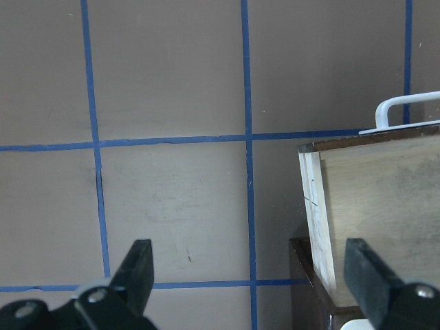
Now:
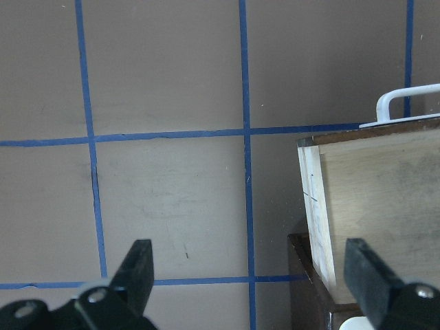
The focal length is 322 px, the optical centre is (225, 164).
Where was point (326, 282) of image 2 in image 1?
[326, 285]
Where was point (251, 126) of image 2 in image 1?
[253, 132]
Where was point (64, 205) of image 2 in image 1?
[69, 209]
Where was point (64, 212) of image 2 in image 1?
[69, 215]
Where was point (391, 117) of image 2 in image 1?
[390, 124]
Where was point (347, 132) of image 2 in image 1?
[347, 138]
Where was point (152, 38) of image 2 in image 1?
[156, 45]
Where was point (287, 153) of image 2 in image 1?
[288, 159]
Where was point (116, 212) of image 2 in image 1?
[120, 216]
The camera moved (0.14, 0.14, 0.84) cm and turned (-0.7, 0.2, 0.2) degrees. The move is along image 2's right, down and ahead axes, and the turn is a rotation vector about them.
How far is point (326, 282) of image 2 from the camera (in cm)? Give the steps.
Match in image 1: (326, 285)
Lens distortion: small
With the camera's turn undone = (326, 285) rotated by (0.7, -0.2, -0.2) degrees = (325, 280)
Shift in y = 280 - 282 = -2 px, too small to triangulate
Estimated depth ≈ 33.3 cm
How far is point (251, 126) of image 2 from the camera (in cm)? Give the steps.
Match in image 1: (253, 132)
Lens distortion: small
With the camera's turn undone = (253, 132) rotated by (0.7, -0.2, -0.2) degrees = (252, 128)
Shift in y = 128 - 126 = 2 px, too small to triangulate
Estimated depth ≈ 48.1 cm
